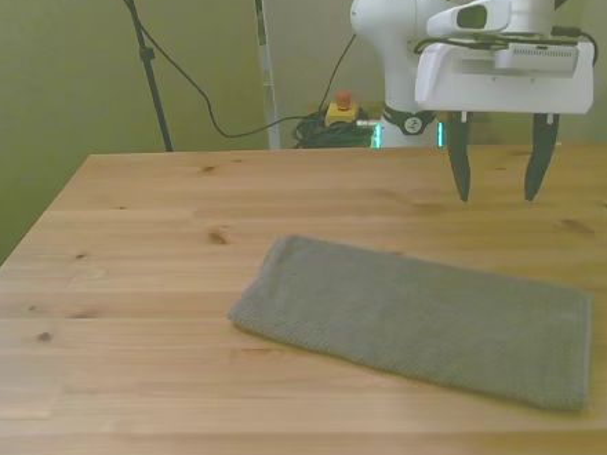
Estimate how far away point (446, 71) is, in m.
0.565
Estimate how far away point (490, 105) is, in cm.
58.0
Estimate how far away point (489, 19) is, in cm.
54.7
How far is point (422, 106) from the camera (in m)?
0.584
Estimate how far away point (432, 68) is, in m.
0.559
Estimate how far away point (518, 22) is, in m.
0.546
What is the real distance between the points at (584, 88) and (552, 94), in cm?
3.8
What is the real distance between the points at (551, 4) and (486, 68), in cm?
8.7
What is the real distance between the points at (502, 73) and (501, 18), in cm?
5.9
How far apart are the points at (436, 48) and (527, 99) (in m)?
0.118
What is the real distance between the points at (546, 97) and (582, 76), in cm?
4.7
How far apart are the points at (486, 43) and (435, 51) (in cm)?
5.3
